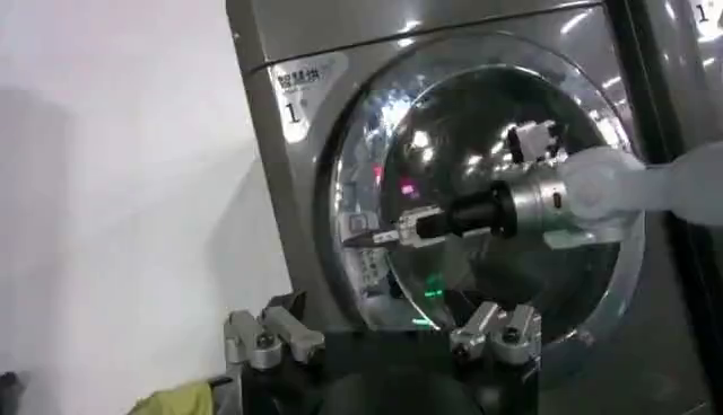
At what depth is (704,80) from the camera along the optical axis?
0.639 metres

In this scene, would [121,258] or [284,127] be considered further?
[121,258]

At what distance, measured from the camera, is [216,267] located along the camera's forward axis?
1.257 m

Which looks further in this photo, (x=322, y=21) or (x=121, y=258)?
(x=121, y=258)

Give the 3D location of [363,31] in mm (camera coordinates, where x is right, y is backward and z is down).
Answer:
(7, -589, -281)

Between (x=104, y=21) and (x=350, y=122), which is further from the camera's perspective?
(x=104, y=21)

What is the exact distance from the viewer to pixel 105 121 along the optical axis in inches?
48.70

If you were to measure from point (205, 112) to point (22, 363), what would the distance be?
3.222 feet

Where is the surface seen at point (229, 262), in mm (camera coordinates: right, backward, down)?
(-439, -1264, 185)

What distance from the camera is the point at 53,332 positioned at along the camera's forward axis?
3.875 feet

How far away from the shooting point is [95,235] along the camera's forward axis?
3.981 ft

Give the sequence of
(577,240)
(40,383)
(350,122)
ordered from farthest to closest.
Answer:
(40,383) > (350,122) > (577,240)

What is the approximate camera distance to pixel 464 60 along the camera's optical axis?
22.12 inches

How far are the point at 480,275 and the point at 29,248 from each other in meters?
1.387

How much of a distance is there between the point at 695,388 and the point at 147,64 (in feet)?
5.427

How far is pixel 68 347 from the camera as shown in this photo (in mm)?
1183

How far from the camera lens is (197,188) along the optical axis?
1.265 m

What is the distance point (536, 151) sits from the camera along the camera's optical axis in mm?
371

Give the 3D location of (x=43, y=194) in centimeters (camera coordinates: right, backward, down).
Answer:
(-102.5, -120.0, -4.4)

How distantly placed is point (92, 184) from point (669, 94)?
1538mm

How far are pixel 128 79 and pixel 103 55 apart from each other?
0.369 ft

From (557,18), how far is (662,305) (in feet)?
1.770

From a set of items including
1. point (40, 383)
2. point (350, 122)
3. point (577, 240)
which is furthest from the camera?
point (40, 383)
